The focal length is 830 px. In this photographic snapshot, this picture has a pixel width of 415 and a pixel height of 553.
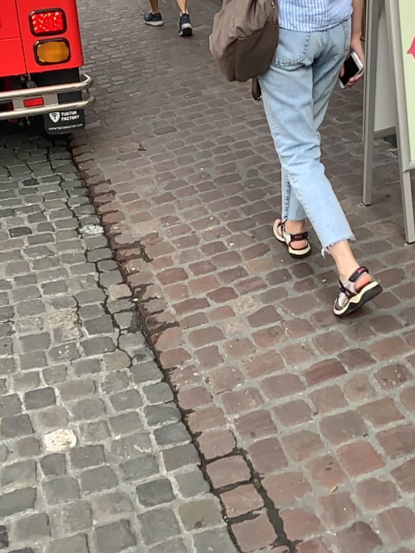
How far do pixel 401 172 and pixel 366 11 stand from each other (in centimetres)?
57

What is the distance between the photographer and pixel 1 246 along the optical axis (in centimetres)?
326

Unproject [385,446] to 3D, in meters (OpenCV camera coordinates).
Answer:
(0.44, 0.42, 2.09)

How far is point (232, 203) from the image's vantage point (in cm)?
338

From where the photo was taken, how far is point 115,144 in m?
4.08

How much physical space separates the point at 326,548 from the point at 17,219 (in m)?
2.10

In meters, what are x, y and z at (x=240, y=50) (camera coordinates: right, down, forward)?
(0.09, -0.63, 2.29)

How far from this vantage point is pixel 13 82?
377 centimetres

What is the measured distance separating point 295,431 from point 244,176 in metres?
1.63

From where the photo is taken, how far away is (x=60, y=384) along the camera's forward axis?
8.10 feet

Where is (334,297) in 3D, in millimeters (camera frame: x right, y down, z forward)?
(404, 67, 2639)

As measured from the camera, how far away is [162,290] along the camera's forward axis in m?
2.88

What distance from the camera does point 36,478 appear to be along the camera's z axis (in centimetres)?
213

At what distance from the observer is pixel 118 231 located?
330 cm

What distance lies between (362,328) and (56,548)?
109 cm

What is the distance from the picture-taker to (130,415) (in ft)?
7.63
